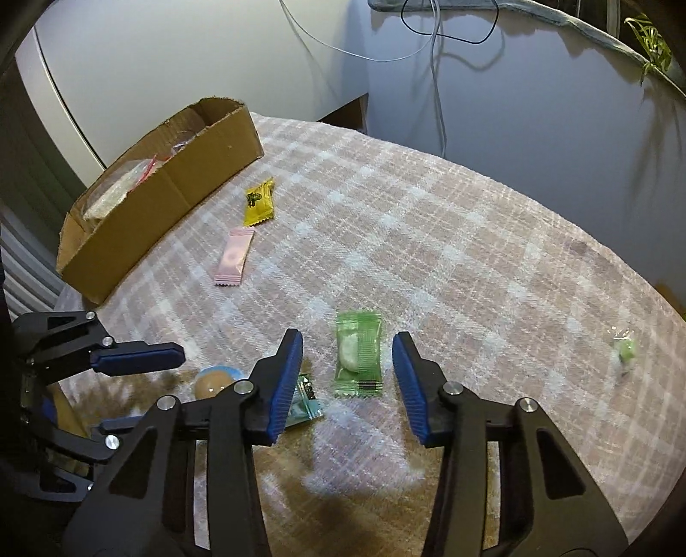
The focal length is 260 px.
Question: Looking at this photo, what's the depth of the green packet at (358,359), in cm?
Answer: 13.5 cm.

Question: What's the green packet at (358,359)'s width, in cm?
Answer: 2.3 cm.

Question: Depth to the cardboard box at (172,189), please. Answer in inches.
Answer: 7.8 in.

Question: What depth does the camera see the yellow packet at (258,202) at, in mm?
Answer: 203 mm.

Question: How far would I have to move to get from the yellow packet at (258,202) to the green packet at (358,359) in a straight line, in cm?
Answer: 14.6 cm.

